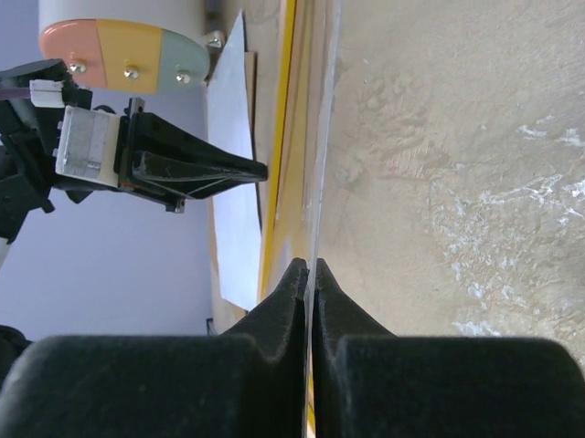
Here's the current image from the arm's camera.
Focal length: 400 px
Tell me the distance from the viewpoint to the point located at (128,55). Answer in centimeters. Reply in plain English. The range from the camera to the point located at (128,55) is 59 centimeters.
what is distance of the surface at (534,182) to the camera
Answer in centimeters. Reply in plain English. The distance from the camera to the surface at (534,182) is 15 centimeters.
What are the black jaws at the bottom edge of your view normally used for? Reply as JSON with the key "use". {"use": "gripping and holding objects"}
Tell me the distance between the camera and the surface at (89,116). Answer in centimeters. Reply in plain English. From where the picture was taken, the surface at (89,116) is about 29 centimeters away.
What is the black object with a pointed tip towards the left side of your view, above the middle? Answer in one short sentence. It looks like the gripper of another robot arm.
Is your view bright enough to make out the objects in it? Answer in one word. Yes
